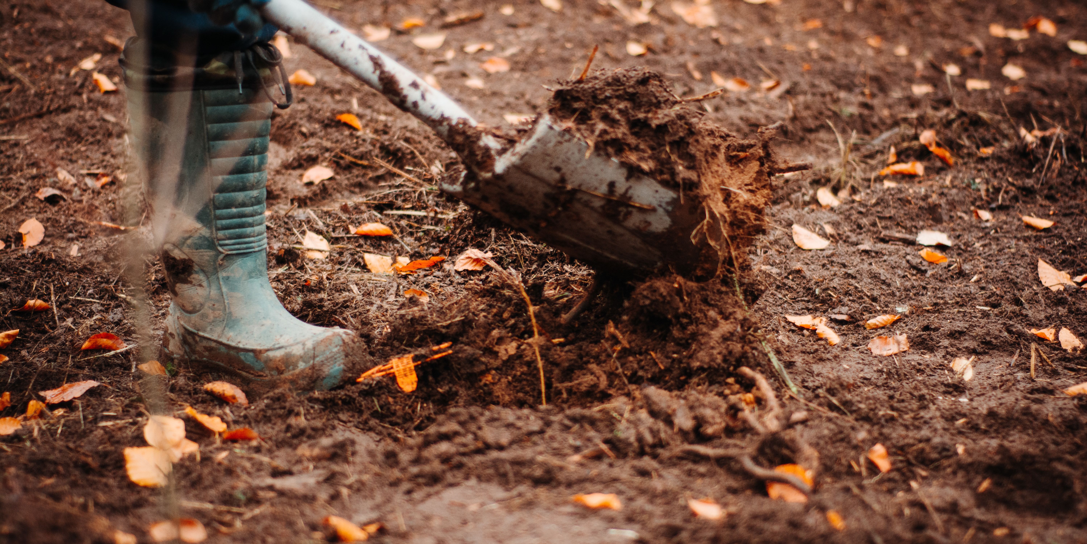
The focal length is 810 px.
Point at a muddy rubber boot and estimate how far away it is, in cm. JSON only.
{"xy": [222, 236], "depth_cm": 92.2}
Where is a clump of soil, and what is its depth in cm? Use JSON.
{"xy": [676, 154], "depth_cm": 85.4}
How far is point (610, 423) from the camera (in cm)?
83.0
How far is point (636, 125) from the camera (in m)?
0.852
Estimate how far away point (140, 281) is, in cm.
113.2
